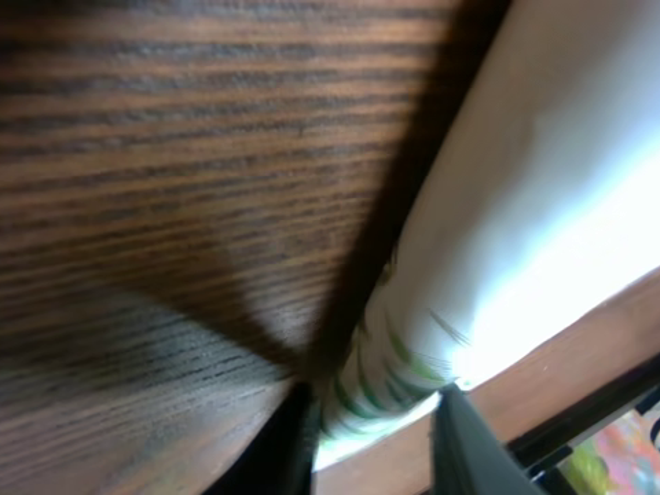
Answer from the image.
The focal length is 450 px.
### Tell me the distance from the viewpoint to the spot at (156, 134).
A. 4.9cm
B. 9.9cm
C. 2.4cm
A

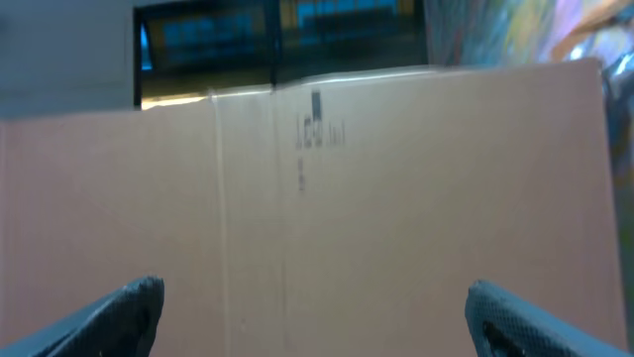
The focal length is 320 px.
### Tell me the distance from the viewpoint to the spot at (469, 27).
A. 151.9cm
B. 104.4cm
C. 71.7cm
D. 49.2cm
A

